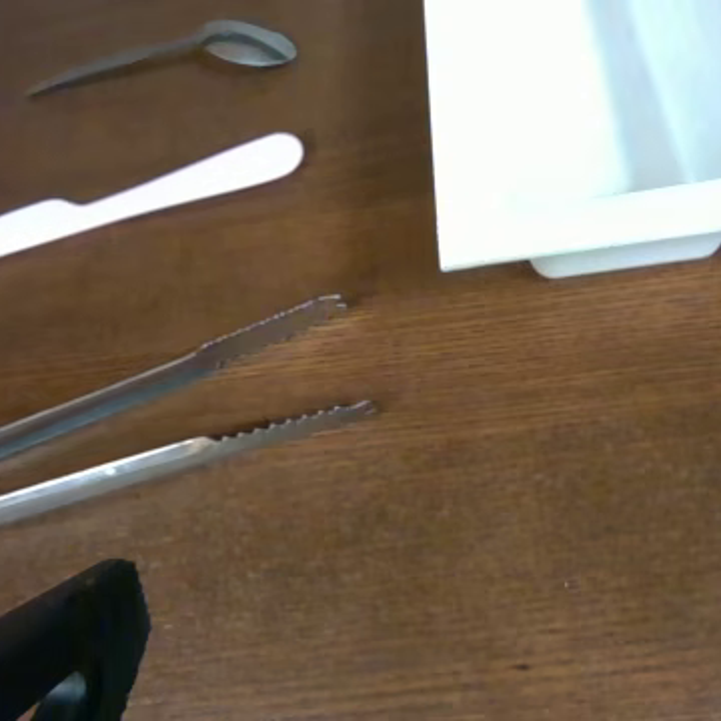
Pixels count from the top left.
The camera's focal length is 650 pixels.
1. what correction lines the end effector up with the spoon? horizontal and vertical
left 92 mm, then up 72 mm
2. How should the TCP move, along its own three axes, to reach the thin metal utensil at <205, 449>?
left 78 mm, then down 42 mm, then forward 99 mm
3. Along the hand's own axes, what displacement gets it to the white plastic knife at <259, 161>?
left 77 mm, then up 31 mm, then forward 193 mm
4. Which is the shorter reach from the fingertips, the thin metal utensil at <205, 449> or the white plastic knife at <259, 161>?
the thin metal utensil
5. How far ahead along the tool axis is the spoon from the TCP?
about 250 mm
